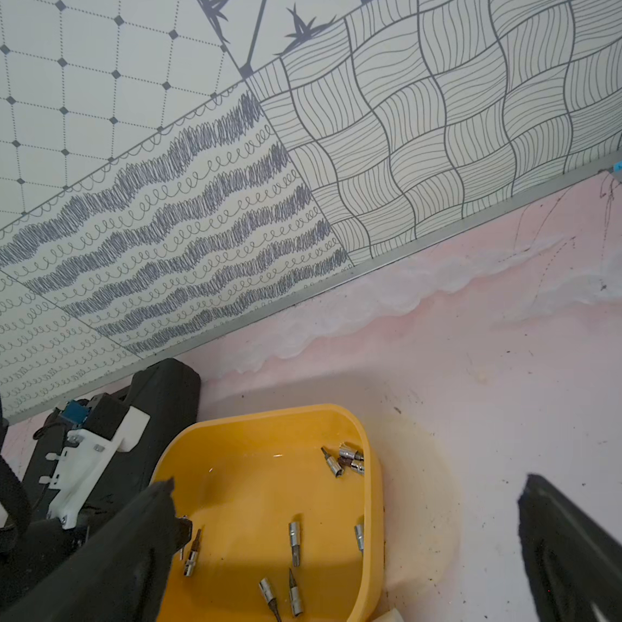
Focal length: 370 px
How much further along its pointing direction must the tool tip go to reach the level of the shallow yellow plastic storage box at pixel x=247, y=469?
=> about 21.7 centimetres
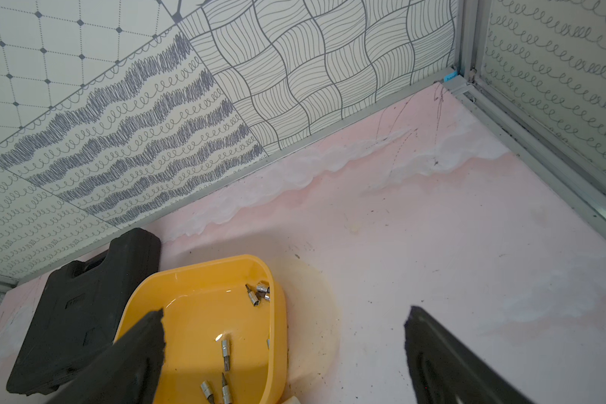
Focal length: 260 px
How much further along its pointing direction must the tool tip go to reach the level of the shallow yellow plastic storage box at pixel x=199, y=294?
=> about 21.9 centimetres
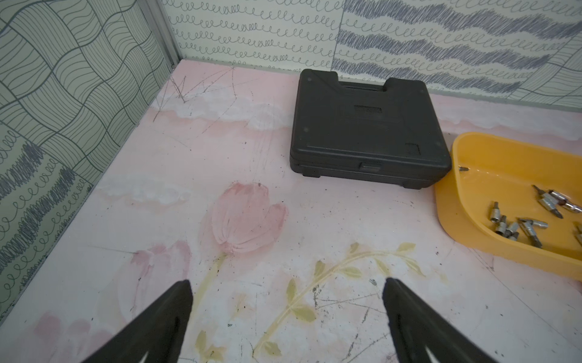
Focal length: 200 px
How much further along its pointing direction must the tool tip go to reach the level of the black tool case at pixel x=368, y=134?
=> about 23.4 centimetres
